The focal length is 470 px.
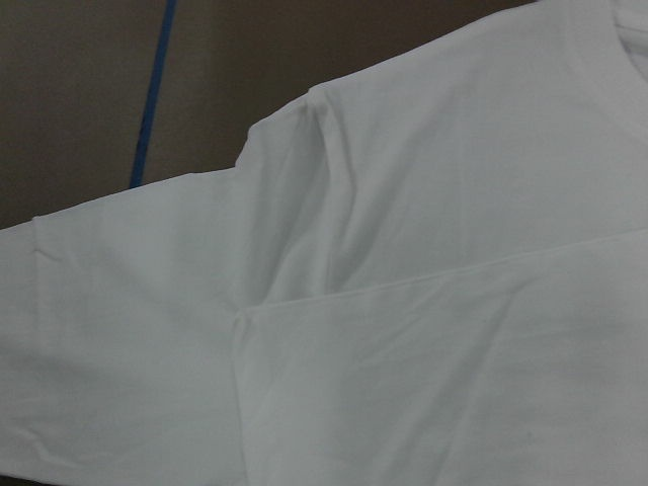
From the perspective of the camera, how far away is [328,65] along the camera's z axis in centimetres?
31.7

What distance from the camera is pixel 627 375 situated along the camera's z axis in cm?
22.3

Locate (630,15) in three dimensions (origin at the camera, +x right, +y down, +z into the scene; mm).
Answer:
(172, -127, 262)

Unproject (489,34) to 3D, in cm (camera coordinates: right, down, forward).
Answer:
(10.0, -12.6, 28.6)

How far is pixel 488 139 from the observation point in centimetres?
27.2

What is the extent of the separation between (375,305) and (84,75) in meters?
0.309

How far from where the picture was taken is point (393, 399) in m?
0.252

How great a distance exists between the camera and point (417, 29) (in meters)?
0.302

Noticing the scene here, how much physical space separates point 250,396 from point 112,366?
101 millimetres

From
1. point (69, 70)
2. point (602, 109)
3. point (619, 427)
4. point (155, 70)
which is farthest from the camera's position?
point (69, 70)

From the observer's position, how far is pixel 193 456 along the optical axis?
0.280 meters

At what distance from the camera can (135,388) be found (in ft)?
0.989

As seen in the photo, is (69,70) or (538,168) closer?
(538,168)

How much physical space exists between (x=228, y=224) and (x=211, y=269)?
3.2 cm

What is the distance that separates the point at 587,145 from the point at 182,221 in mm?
253

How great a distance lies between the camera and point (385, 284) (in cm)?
27.0

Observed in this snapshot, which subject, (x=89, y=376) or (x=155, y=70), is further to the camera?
(x=155, y=70)

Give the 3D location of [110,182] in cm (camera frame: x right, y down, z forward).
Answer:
(-16.0, -4.4, 35.0)

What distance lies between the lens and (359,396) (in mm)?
257

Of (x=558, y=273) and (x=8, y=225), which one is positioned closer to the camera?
(x=558, y=273)

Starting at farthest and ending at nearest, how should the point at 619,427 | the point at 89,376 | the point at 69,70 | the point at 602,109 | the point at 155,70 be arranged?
the point at 69,70 → the point at 155,70 → the point at 89,376 → the point at 602,109 → the point at 619,427

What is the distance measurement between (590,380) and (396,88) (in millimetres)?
197

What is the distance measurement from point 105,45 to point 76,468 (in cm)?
32.2
